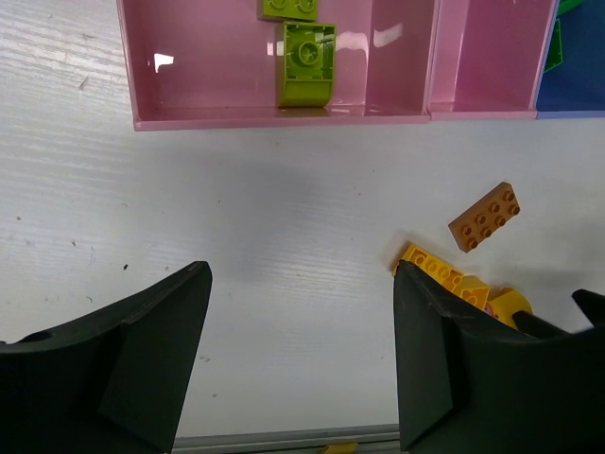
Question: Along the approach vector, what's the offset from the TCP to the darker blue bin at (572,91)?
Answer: 169 millimetres

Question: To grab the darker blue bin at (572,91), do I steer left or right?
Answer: right

